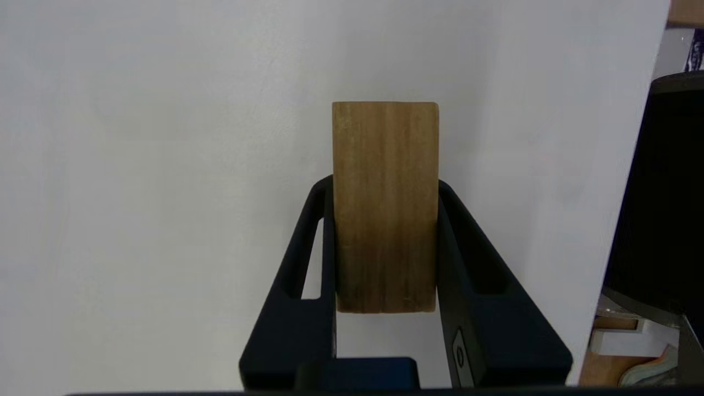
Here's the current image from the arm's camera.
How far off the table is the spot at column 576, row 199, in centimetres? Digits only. 0.0
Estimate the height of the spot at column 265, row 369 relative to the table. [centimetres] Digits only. 9.0
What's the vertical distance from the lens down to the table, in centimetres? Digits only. 14.7
